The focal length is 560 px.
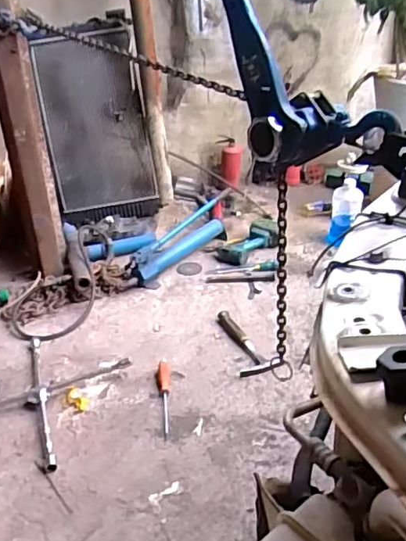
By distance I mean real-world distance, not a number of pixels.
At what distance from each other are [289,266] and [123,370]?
2.909 feet

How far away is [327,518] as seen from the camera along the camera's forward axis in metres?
0.49

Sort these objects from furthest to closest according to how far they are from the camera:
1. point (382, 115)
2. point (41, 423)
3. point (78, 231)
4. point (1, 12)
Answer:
point (78, 231), point (1, 12), point (41, 423), point (382, 115)

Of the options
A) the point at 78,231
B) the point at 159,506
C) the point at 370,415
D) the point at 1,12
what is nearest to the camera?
the point at 370,415

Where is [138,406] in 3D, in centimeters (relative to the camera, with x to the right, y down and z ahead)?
(-17.9, 37.5, 155.3)

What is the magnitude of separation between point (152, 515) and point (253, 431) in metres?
0.33

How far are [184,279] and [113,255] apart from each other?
38.1 cm

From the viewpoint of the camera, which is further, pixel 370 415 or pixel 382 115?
pixel 382 115

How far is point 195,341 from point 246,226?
92.0cm

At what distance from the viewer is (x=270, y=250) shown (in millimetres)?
2311

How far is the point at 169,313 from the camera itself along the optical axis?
1984 millimetres

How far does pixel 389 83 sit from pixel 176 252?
1.14 metres

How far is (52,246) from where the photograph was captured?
2170 millimetres

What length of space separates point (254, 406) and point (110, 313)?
0.71 meters

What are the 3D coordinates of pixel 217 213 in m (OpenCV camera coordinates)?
(0.066, -0.253, 2.463)

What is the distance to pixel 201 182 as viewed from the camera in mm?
2922

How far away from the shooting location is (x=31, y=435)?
1506mm

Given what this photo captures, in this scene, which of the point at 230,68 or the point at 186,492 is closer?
the point at 186,492

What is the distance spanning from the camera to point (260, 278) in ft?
7.01

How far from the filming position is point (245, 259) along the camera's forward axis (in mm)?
2228

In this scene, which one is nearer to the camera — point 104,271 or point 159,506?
point 159,506

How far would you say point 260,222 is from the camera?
2407 mm

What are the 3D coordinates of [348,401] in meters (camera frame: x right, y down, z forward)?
(0.070, 0.063, 0.270)
